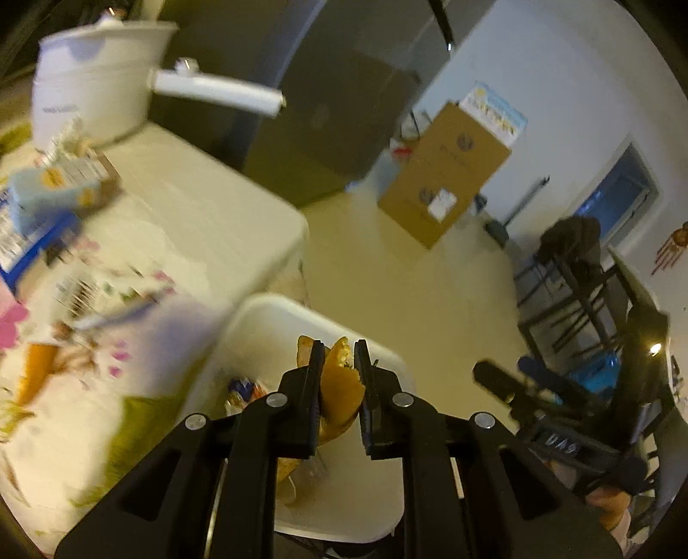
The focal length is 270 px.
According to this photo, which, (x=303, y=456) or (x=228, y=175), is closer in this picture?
(x=303, y=456)

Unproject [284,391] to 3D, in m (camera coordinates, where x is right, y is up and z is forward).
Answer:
(-0.019, -0.037, 0.086)

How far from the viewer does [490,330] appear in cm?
104.4

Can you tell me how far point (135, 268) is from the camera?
167 mm

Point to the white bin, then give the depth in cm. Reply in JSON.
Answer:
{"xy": [257, 314], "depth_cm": 27.1}

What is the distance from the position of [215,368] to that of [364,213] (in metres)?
0.975

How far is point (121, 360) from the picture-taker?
4.88 inches

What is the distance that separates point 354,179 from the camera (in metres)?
1.073

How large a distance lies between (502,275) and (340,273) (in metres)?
1.438

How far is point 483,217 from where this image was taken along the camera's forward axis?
2.185 meters

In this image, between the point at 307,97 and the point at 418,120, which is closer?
the point at 307,97

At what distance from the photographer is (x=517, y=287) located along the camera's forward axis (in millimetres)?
1616

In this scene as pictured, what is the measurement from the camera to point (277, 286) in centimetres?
30.9

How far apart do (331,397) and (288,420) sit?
0.019 m

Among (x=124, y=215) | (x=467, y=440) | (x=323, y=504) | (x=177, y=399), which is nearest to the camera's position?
(x=467, y=440)

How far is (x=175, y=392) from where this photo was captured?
0.151 m

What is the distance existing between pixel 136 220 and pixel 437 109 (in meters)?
2.627

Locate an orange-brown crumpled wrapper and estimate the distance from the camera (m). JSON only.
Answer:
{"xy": [339, 387], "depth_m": 0.087}

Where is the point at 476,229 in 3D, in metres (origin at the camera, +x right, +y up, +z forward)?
(1.139, 0.454, 1.945)
